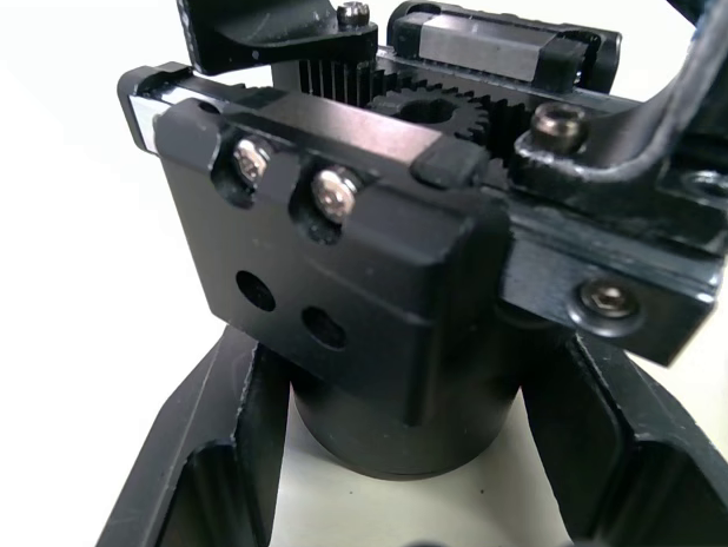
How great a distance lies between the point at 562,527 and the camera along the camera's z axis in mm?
85

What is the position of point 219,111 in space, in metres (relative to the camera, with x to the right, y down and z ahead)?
(-0.018, -0.021, 0.059)

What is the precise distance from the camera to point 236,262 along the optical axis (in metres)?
0.061

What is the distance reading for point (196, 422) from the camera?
61 mm

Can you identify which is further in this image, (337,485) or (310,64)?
(337,485)

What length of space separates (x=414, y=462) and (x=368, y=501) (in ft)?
0.043

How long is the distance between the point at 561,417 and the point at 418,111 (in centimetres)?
5.2

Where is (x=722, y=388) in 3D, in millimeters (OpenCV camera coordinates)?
(83, 26, 105)

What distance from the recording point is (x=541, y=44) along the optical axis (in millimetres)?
65

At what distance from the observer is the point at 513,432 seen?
9.6 centimetres

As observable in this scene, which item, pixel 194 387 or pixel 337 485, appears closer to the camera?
pixel 194 387

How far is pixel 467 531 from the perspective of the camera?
8.4 centimetres

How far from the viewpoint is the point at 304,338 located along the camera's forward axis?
61 millimetres

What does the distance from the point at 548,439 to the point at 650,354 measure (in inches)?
1.22

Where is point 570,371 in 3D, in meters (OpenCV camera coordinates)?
(0.032, 0.015, 0.071)

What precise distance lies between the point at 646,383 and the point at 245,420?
5.6 centimetres

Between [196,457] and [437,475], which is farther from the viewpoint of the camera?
[437,475]

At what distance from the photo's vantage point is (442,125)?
60mm

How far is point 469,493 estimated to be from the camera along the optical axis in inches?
3.47

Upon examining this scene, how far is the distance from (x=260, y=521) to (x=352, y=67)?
6.8cm
